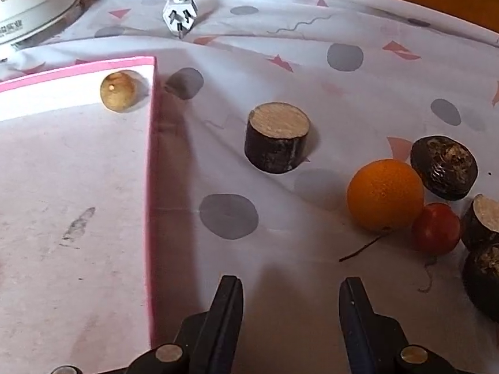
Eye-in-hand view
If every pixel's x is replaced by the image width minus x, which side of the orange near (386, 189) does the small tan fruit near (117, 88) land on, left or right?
right
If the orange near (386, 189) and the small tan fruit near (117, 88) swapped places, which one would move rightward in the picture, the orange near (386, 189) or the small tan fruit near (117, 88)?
the small tan fruit
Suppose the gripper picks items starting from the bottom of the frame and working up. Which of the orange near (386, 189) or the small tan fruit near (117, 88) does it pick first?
the orange
